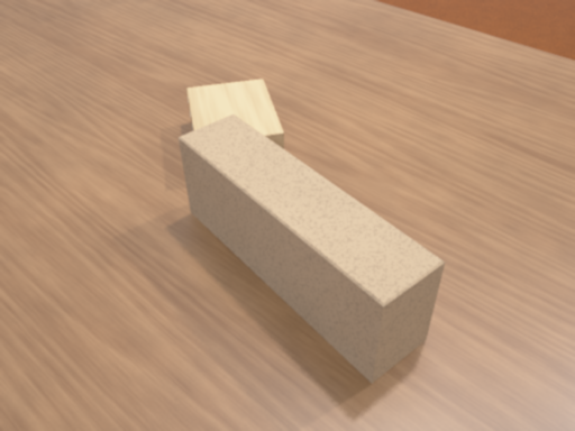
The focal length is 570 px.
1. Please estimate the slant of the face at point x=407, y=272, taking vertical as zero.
About 90 degrees
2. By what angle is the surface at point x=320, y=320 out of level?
About 90 degrees
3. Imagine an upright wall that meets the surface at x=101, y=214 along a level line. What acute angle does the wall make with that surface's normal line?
About 0 degrees
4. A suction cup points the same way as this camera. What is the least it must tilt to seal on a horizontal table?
About 48 degrees
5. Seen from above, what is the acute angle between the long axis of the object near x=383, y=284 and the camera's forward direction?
About 39 degrees
